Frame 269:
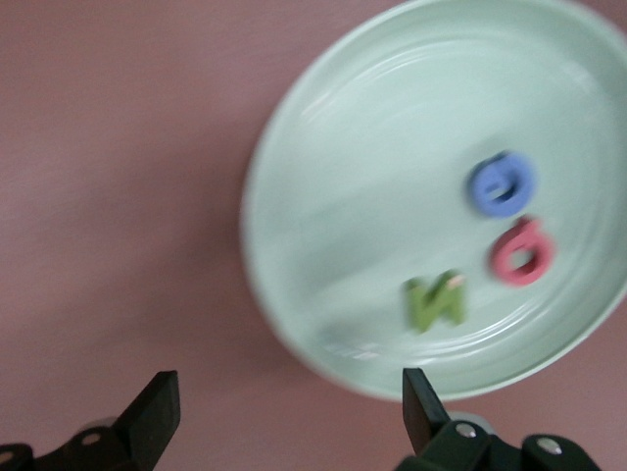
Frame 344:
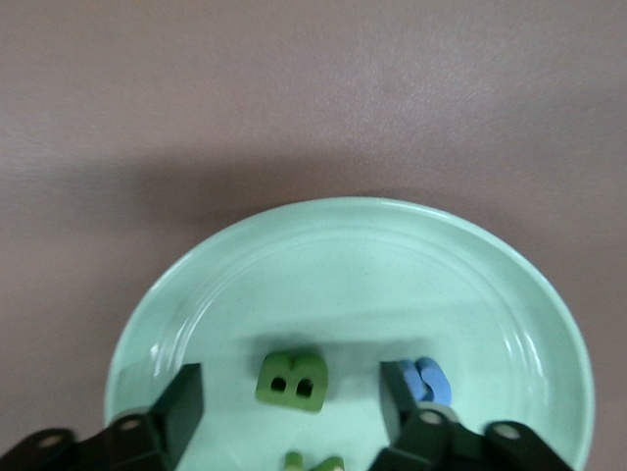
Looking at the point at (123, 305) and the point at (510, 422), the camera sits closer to the point at (510, 422).
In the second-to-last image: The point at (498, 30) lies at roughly 6.4in from the camera.
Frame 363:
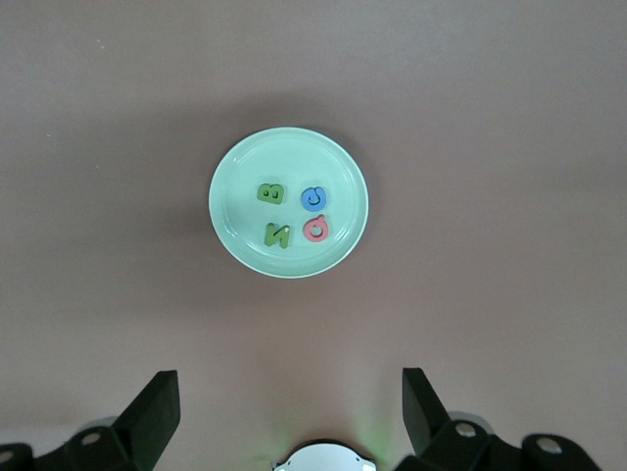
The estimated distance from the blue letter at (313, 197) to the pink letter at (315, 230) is 1.8in.
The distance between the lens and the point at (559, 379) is 24.2in.
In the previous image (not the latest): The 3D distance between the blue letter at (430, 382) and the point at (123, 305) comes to 5.5in.
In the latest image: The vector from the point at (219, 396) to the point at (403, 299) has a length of 13.5in.
